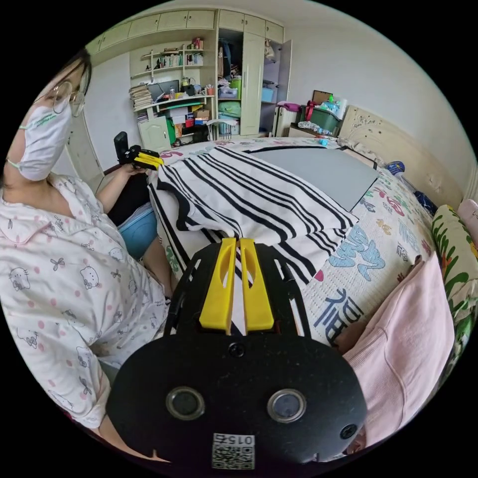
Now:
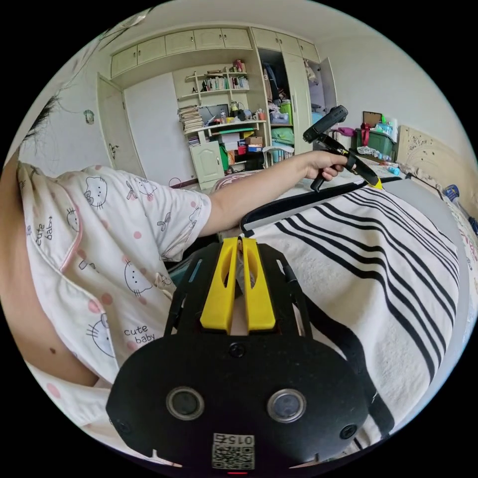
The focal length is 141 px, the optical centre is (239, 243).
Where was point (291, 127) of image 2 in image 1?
[239, 101]
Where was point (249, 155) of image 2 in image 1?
[196, 128]
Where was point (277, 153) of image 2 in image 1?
[222, 125]
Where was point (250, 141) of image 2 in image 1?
[197, 114]
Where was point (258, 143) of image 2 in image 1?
[205, 116]
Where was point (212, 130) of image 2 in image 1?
[160, 106]
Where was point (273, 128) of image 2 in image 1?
[220, 102]
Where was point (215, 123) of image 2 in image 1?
[164, 99]
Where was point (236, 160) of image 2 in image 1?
[183, 132]
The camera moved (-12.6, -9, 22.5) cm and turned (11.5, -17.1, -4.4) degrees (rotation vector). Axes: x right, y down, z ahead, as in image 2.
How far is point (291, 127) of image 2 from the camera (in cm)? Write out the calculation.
Match in image 1: (239, 101)
Lens distortion: too large to triangulate
Depth: about 165.6 cm
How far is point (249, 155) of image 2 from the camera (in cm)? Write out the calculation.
Match in image 1: (196, 128)
Lens distortion: too large to triangulate
Depth: about 200.9 cm
